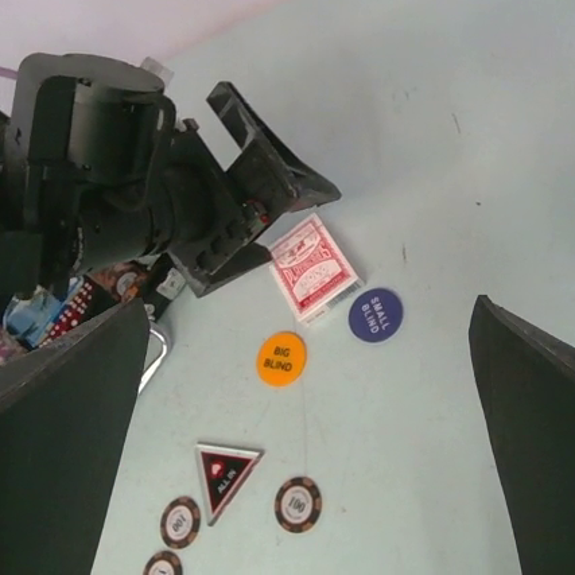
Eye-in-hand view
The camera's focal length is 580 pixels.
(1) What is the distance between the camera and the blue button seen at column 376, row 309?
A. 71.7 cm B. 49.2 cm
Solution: B
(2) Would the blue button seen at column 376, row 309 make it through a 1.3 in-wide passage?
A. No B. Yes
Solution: A
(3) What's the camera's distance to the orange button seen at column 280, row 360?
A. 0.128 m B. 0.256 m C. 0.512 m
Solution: C
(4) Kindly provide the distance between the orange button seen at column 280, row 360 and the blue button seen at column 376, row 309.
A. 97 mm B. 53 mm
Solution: A
